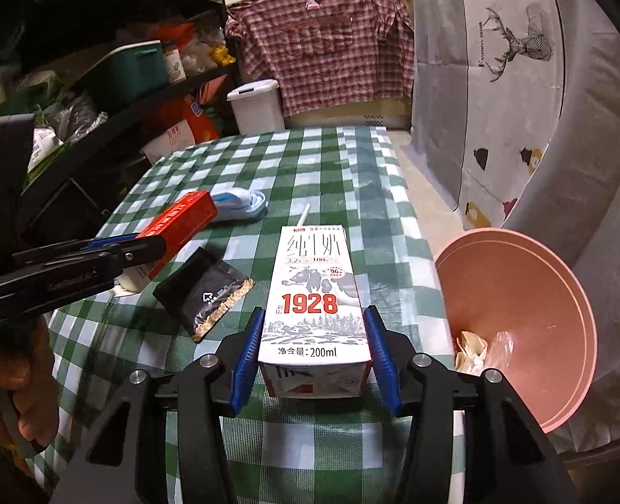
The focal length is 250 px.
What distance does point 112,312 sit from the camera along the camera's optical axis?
20.1cm

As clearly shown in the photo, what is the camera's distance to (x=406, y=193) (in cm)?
27.3

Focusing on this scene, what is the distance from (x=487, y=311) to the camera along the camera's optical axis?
0.320 m

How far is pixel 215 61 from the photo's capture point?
2.751 feet

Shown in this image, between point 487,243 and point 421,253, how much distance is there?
0.142m

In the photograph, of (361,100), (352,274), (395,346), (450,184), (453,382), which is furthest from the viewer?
(361,100)

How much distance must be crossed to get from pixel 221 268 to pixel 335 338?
15.9cm

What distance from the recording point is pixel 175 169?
1.360ft

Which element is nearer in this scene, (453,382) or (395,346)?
(453,382)

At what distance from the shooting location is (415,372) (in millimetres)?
68

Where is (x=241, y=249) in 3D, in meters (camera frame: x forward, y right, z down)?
(0.241, -0.068, -0.002)

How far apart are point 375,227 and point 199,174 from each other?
0.304 m

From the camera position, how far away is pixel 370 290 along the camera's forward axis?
0.616 ft

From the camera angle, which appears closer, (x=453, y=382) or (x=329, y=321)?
(x=453, y=382)

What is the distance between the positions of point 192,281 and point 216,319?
55 mm

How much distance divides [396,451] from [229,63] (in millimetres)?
1295

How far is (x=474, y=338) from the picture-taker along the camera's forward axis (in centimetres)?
34.8

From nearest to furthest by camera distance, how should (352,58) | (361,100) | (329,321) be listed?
(329,321), (352,58), (361,100)

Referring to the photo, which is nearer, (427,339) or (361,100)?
(427,339)

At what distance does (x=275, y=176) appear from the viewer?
330 millimetres

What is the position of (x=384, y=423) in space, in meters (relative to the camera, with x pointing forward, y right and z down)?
(0.120, 0.044, 0.103)

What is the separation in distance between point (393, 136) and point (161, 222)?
47.99 inches

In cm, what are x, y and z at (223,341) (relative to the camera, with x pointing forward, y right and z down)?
(8.9, -3.4, 3.4)
